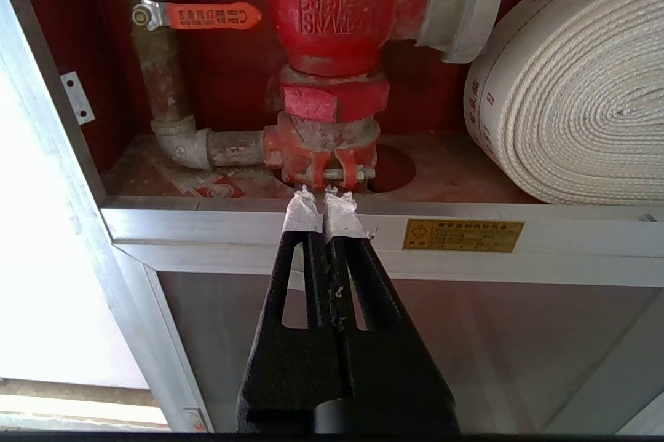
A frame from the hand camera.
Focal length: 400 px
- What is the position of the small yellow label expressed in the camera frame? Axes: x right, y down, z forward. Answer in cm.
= 14.7, 1.1, 33.2
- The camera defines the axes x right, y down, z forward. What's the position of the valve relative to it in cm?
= -5.1, -14.7, 28.5
